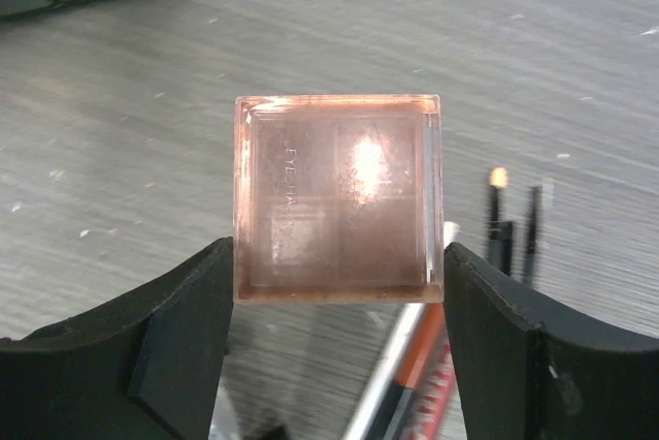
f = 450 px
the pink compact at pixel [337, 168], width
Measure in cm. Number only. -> 6.8
